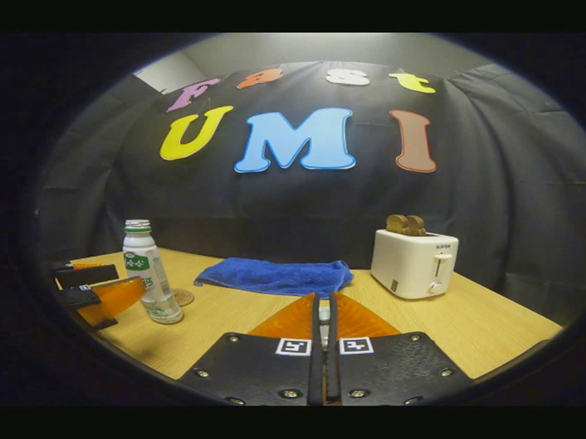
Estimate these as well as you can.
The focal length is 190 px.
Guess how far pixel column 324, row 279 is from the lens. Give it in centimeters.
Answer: 39.8
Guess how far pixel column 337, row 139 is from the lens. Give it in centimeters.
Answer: 49.5
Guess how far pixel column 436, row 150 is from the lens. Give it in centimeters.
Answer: 42.8
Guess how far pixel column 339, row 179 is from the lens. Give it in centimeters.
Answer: 50.2
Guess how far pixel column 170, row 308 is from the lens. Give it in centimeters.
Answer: 18.2
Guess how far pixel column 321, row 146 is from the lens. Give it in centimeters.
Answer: 50.5
